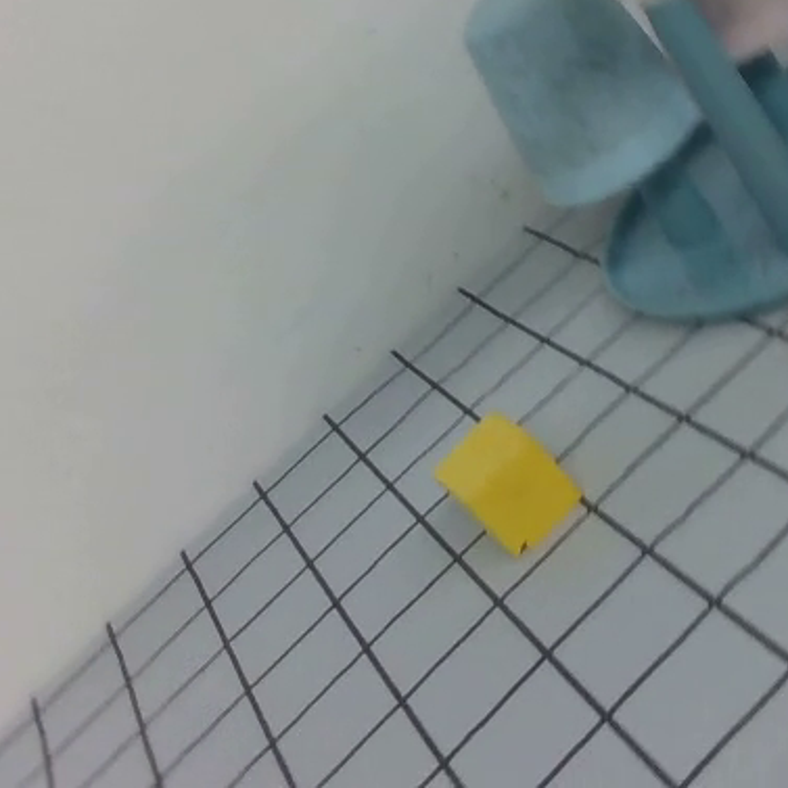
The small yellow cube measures 1.9 in across.
